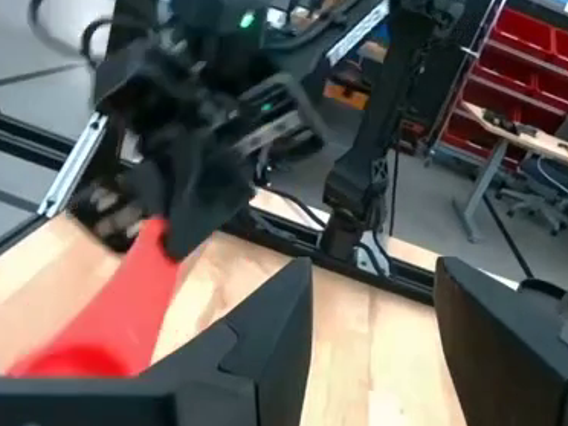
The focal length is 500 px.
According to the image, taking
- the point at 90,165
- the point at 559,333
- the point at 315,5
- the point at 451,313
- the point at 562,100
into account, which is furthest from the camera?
the point at 562,100

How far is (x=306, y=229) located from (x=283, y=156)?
0.43m

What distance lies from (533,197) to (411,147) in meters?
1.12

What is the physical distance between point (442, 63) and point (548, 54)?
853 millimetres

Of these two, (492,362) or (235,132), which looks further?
(235,132)

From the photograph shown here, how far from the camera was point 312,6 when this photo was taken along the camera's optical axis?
2968 millimetres

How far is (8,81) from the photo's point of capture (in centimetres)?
312.6

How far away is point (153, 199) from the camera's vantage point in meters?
0.29

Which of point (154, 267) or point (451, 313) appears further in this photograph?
point (154, 267)

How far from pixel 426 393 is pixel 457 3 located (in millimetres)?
443

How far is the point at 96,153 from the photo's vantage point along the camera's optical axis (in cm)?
68.1

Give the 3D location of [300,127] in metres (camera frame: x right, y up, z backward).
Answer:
(0.011, 0.055, -0.317)

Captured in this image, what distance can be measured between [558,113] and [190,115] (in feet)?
13.68

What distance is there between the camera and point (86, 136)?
2.170ft

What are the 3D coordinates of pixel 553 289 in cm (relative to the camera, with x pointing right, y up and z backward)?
(37.6, -10.6, -66.5)

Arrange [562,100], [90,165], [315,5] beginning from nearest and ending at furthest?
1. [90,165]
2. [315,5]
3. [562,100]

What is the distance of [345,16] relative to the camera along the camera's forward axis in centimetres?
47.0

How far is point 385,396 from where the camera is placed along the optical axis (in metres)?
0.53

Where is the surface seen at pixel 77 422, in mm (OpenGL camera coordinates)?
(-15, -15, -38)

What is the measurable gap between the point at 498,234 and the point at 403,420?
126.71 inches

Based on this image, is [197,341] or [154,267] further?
[154,267]

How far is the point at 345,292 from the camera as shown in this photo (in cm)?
67.7

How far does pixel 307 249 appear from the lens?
71.0 cm
